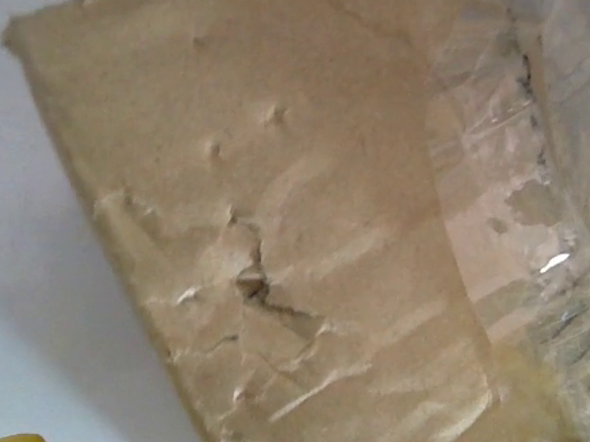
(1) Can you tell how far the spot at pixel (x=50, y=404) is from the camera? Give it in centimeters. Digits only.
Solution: 20.1
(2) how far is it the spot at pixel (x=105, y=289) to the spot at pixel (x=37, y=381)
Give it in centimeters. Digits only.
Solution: 4.2
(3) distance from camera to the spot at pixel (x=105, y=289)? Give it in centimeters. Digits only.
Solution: 20.9
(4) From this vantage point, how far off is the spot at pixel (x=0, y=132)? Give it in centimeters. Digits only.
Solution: 19.8
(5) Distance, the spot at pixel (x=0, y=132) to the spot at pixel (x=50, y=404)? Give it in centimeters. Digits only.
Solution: 10.3
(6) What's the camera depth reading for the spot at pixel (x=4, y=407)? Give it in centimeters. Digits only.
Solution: 19.5
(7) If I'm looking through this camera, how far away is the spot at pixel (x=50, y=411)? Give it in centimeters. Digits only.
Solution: 20.1
